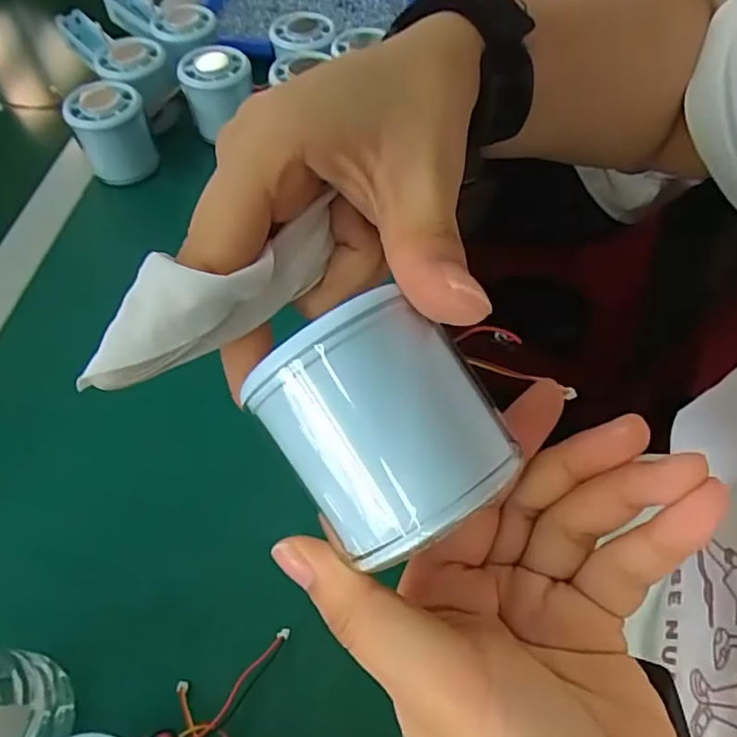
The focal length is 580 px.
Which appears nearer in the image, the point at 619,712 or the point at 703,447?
the point at 619,712

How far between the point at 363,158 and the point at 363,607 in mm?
119

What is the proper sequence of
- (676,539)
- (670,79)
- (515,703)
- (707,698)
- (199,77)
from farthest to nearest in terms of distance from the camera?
(199,77) > (670,79) > (707,698) > (676,539) > (515,703)

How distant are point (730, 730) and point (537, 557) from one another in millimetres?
158

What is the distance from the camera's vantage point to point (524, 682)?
140 millimetres

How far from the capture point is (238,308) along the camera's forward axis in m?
0.16

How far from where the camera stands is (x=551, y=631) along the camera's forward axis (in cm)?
17.5

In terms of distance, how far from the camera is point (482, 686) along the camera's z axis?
13.5cm

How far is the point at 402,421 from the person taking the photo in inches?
5.40

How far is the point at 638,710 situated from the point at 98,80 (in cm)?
53.3

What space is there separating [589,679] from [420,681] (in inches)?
2.41

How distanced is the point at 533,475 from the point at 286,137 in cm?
12.4

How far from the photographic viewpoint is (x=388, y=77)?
6.69 inches

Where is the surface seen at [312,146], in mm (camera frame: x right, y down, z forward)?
(-15, -59, 154)

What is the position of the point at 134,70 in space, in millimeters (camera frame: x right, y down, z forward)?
(-191, -243, 473)

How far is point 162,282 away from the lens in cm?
14.8

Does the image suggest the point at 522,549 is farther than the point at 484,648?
Yes

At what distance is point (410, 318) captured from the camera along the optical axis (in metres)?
0.14

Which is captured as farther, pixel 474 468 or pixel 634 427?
pixel 634 427

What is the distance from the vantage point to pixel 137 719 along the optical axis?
26.8 cm

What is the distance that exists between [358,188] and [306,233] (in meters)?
0.02

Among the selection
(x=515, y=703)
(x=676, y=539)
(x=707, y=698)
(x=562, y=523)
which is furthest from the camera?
(x=707, y=698)

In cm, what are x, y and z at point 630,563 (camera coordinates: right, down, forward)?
(7.5, 5.6, 16.7)
